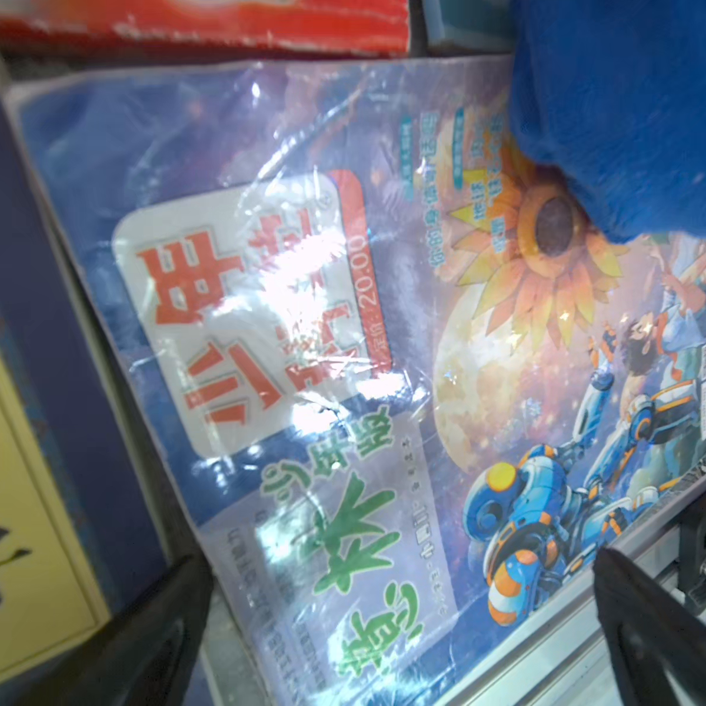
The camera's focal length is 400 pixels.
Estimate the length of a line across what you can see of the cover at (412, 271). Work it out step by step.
Physical span ≈ 20.2 cm
Edge pixels: (319, 63), (556, 591)
Span in the image = √((556 − 319)² + (591 − 63)²) = 579 px
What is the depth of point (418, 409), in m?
0.12
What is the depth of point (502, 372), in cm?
13.6
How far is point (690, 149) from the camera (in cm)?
10.4
